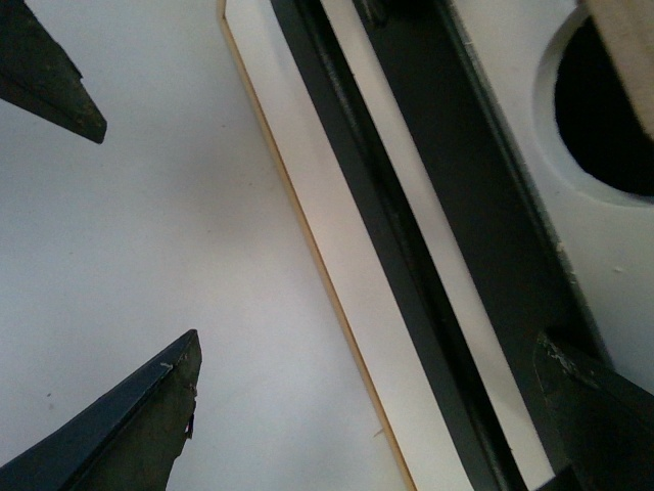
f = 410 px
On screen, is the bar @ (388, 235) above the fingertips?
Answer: yes
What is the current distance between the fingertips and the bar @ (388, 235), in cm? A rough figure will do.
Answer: 3 centimeters
